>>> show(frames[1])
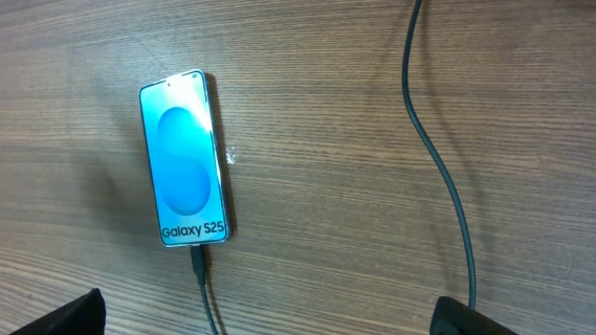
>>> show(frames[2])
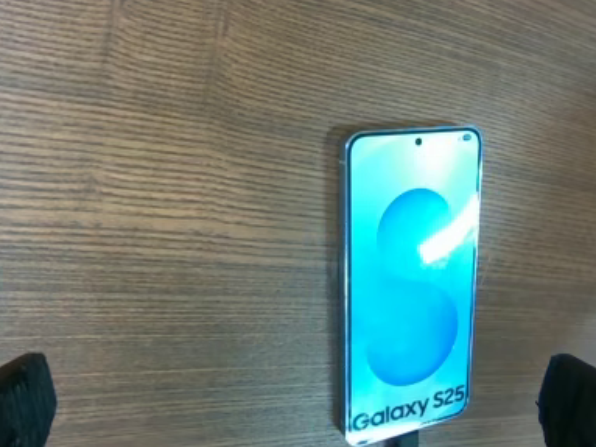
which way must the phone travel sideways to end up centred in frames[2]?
Left
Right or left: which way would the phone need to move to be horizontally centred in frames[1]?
Right
